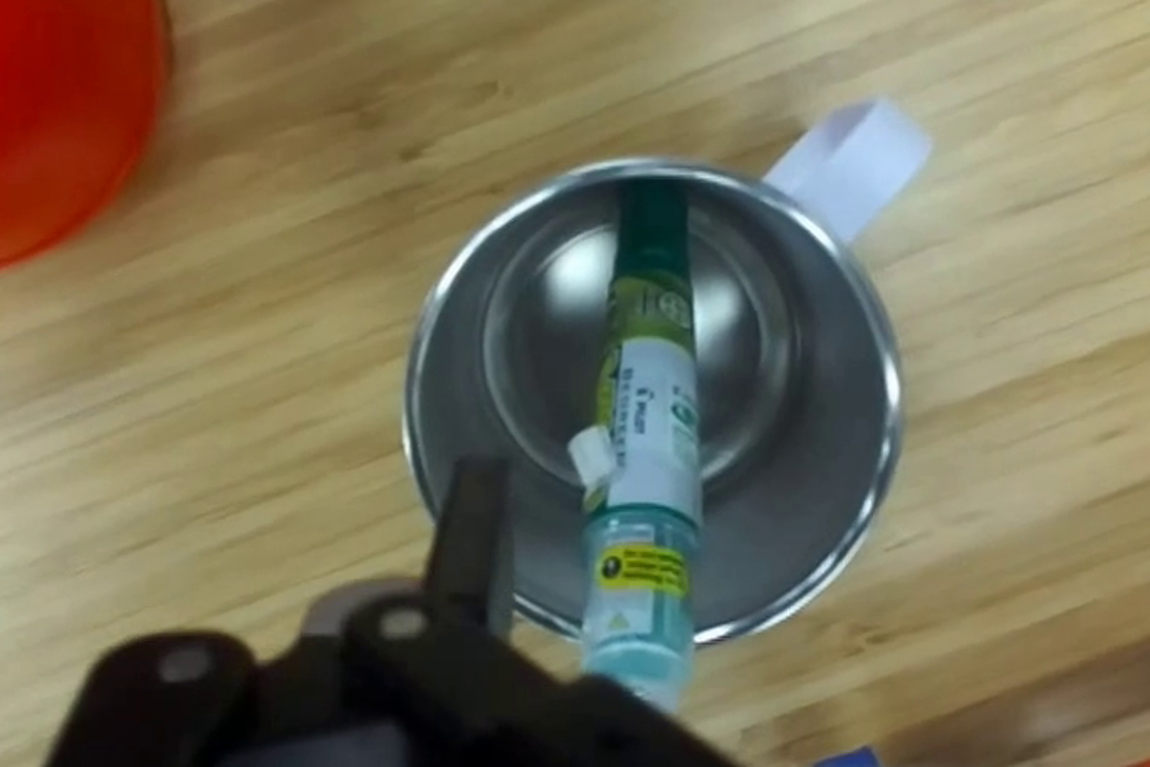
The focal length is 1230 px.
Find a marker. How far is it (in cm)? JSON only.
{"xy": [653, 420], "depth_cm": 22.8}
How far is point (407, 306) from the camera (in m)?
0.307
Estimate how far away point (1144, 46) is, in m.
0.299
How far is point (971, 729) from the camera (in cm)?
32.2
